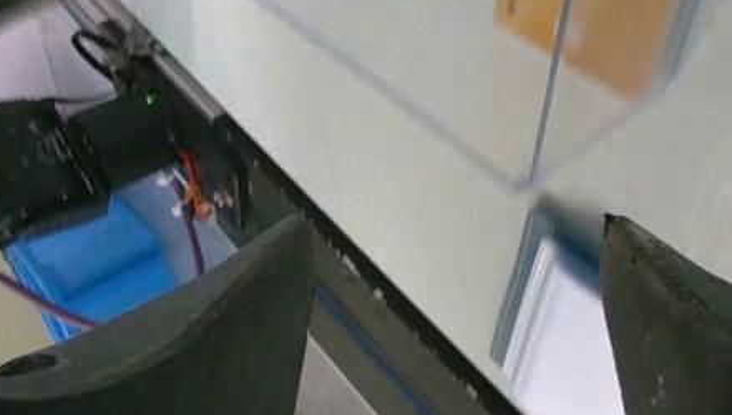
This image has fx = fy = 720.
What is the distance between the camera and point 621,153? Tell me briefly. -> It's 222 millimeters away.
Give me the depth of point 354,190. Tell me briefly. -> Depth: 381 millimeters.
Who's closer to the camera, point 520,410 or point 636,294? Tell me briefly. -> Point 636,294, I think.
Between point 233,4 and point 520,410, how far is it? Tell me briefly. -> Close to 261 millimeters.
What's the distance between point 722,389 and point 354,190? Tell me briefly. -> Close to 308 millimeters.
